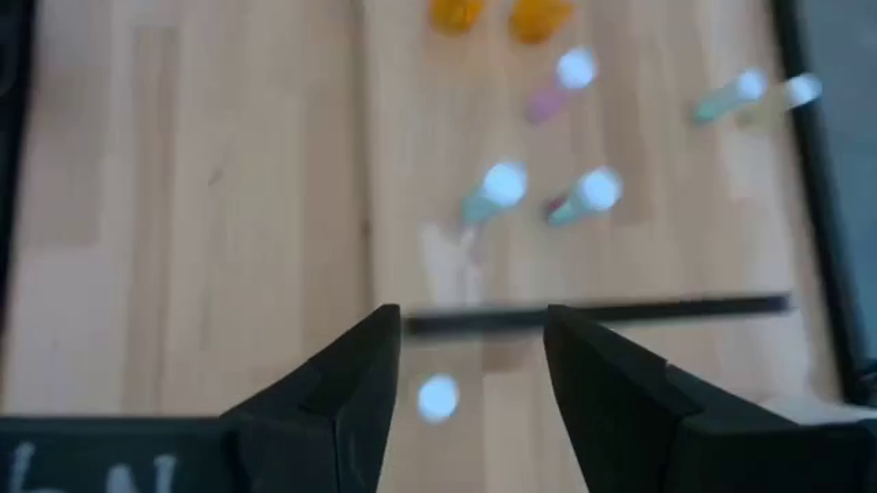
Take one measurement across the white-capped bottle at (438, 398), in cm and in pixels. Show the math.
Real size ~ 2.6 cm
Endpoints: (418, 398), (458, 398)
Apparent size = 458 - 418 = 40 px
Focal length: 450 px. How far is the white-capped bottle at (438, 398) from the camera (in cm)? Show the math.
Depth = focal length * real size / apparent size = 450 * 2.6 / 40 = 29.2 cm
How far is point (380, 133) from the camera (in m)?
0.327
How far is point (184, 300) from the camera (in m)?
0.319
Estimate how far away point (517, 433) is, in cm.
36.1
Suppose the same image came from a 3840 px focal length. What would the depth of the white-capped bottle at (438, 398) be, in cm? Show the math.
Depth = focal length * real size / apparent size = 3840 * 2.6 / 40 = 249.6 cm
